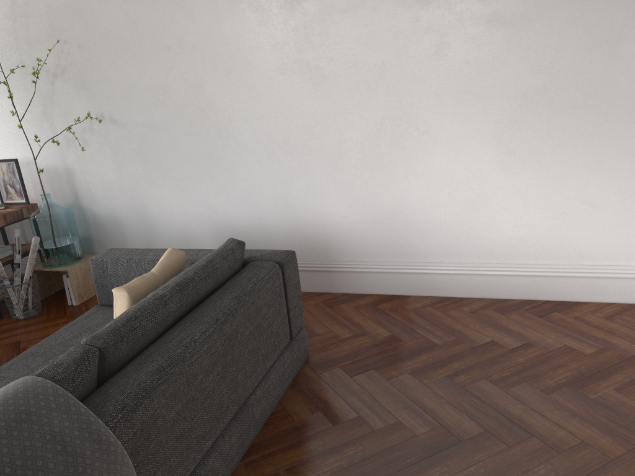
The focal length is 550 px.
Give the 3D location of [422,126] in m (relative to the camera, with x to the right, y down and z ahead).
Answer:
(0.65, -0.77, 3.42)

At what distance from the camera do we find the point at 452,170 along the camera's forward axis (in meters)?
3.45

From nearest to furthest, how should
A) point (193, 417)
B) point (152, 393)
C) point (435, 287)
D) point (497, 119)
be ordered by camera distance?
point (152, 393)
point (193, 417)
point (497, 119)
point (435, 287)

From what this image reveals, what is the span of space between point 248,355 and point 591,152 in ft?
7.45

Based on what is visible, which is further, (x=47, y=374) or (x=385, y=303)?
(x=385, y=303)

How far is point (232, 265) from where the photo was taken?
2.64m

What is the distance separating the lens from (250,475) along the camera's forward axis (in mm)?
2265

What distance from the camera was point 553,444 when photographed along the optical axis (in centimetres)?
225

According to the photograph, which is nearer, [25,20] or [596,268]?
[596,268]

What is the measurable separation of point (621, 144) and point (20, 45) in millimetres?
4215

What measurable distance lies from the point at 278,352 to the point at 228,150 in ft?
5.70

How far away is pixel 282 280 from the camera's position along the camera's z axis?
2.80 meters

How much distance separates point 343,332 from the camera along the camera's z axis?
11.1 ft

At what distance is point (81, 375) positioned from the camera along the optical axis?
5.66ft

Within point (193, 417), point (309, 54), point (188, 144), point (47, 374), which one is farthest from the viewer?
point (188, 144)

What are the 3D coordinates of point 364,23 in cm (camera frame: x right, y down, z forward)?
(29, -137, 333)

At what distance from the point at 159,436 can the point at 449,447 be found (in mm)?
1195

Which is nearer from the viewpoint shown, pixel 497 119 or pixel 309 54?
pixel 497 119

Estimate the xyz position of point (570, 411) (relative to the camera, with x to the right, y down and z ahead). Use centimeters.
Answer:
(112, 72, 244)

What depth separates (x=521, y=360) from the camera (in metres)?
2.87

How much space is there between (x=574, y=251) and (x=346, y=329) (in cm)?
148

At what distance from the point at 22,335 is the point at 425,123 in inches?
121

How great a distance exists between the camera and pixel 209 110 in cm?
384
